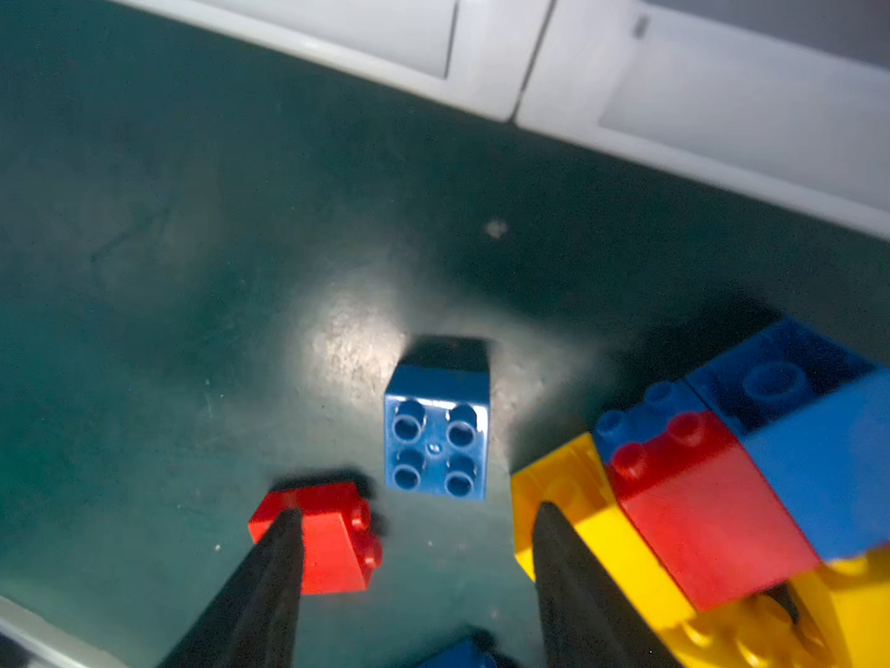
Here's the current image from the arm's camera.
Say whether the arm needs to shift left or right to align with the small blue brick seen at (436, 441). Hmm, right.
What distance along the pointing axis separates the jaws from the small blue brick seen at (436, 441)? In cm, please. Approx. 3.3 cm.
